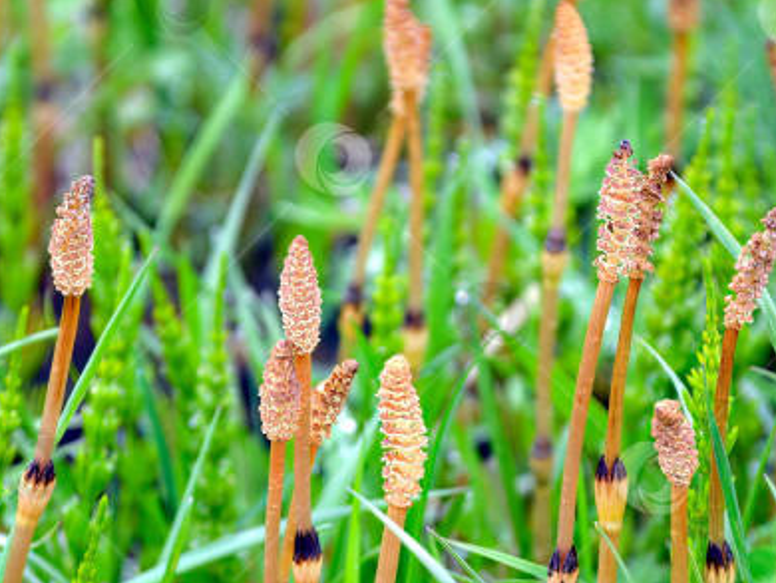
What depth does the camera see the yellow-brown cone tip at (400, 434) at in centimeters? No need to be exact. Just the number. 44
Which object has the greater depth, the point at (627, 225) or the point at (209, 410)? point at (209, 410)
need distance the point at (627, 225) to the yellow-brown cone tip at (400, 434)
Measure in centimeters. No need to be exact. Just the number. 6
